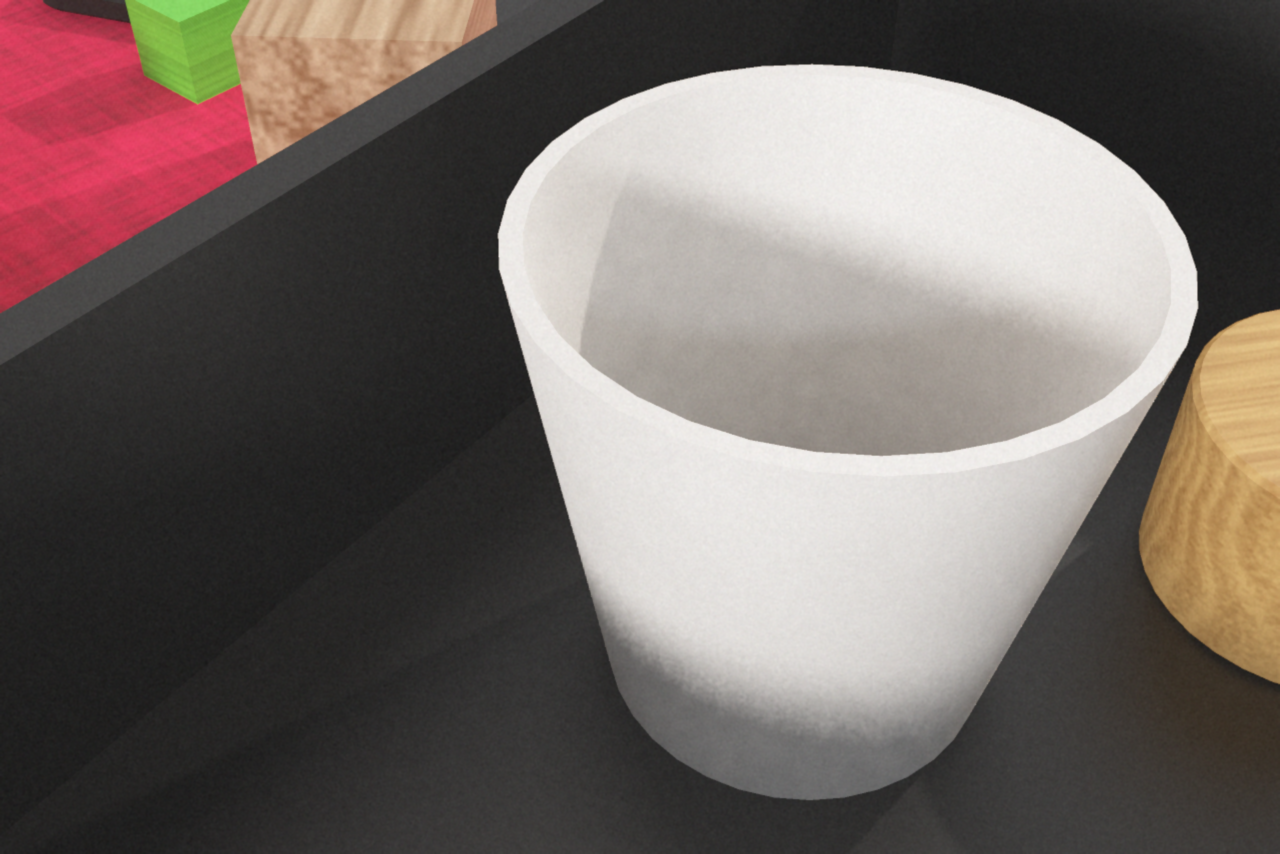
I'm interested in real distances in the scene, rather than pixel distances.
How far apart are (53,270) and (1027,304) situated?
0.211 metres

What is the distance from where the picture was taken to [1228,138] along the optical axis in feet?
1.022

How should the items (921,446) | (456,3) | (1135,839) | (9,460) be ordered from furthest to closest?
(456,3), (921,446), (1135,839), (9,460)

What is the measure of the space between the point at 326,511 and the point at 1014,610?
0.375ft

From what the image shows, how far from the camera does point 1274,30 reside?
0.961ft

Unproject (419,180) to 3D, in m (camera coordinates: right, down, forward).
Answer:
(-0.034, -0.038, 0.224)

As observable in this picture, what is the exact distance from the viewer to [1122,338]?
0.615 ft

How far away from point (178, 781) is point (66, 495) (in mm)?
50

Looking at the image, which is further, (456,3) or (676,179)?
(456,3)

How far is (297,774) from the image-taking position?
0.709ft

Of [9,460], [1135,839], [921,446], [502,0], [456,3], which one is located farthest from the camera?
[502,0]

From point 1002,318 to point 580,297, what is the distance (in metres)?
0.063

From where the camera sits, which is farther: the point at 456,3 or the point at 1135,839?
the point at 456,3

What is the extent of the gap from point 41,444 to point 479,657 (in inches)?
3.07

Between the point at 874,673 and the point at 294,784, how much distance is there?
0.090 m

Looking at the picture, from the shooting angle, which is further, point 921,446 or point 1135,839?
point 921,446

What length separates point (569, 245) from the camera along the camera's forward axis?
0.655 feet

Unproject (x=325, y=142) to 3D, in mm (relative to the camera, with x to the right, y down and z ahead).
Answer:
(-46, -42, 211)

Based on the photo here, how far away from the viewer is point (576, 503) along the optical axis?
0.614 feet

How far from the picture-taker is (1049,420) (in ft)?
0.682

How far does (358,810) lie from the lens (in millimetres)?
212

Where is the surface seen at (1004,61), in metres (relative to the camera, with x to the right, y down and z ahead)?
(0.084, -0.084, 0.334)

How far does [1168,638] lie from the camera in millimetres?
236
